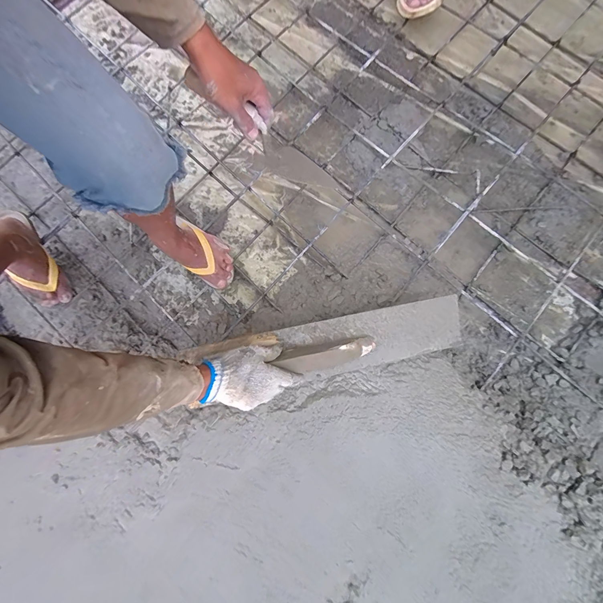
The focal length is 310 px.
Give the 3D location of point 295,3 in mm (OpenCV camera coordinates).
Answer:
(-19, -966, 1000)

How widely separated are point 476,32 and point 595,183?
577 millimetres

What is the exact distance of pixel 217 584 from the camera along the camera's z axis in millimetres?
601

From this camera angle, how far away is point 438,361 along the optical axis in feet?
2.28

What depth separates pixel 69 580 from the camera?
2.023 feet

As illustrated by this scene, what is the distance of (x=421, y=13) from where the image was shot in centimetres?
89.8

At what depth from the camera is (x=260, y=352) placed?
0.53m

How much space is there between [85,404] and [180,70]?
1048mm

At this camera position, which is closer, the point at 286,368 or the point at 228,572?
the point at 286,368

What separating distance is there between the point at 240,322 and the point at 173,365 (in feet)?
1.11

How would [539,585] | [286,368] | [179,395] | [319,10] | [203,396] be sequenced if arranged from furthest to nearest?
[319,10]
[539,585]
[286,368]
[203,396]
[179,395]

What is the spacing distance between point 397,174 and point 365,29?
21.46 inches

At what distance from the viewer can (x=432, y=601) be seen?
603mm

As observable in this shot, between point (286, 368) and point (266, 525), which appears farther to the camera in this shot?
point (266, 525)

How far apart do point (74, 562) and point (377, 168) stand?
3.764 feet

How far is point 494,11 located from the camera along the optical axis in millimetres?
1009

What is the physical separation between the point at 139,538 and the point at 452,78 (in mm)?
1446

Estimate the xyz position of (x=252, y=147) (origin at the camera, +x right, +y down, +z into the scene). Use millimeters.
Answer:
(-143, -449, 900)

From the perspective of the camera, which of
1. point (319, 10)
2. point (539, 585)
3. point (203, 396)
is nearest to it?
point (203, 396)

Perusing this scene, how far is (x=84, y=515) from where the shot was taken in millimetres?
645

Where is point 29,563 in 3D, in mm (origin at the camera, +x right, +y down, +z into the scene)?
(-551, 530, 625)

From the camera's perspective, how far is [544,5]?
1015 millimetres
